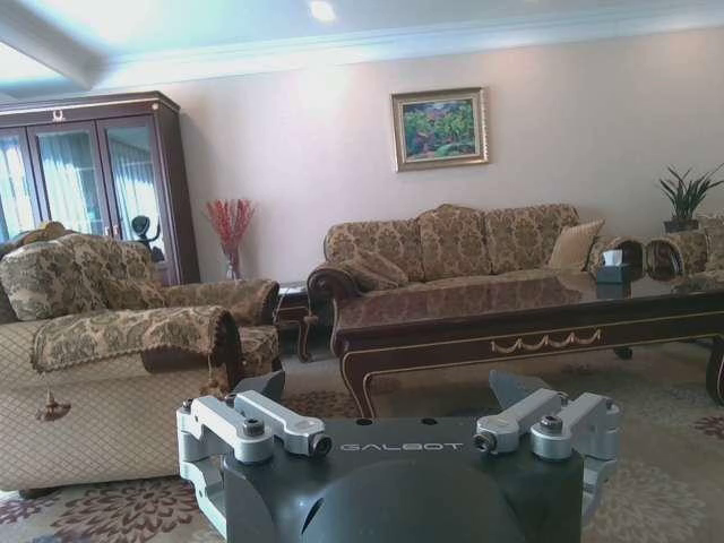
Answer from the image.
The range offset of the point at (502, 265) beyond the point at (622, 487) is 2.14 m.
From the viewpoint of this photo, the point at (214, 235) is 3.81 m away.
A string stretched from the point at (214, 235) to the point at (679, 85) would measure 4.17 m.
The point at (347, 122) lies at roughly 3.74 m from the camera.
